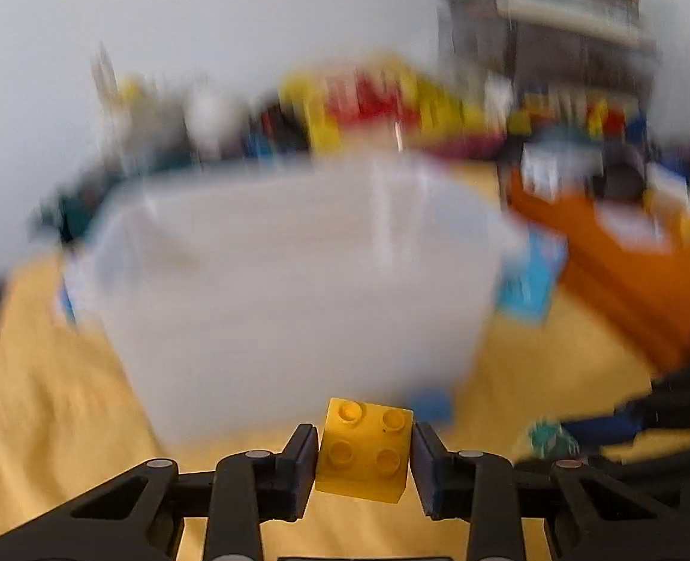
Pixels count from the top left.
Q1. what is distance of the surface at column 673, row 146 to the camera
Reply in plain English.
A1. Estimated at 49.9 centimeters.

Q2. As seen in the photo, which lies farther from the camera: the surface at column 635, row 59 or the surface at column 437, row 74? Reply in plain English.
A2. The surface at column 437, row 74 sits farther back.

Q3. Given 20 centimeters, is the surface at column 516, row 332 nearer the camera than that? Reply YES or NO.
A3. NO

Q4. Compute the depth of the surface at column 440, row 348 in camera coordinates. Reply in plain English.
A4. It's 30.1 centimeters away.

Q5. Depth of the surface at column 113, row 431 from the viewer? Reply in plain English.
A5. The surface at column 113, row 431 sits about 28.8 centimeters away.

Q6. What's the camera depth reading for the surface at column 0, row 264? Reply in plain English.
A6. Somewhere near 67.9 centimeters.

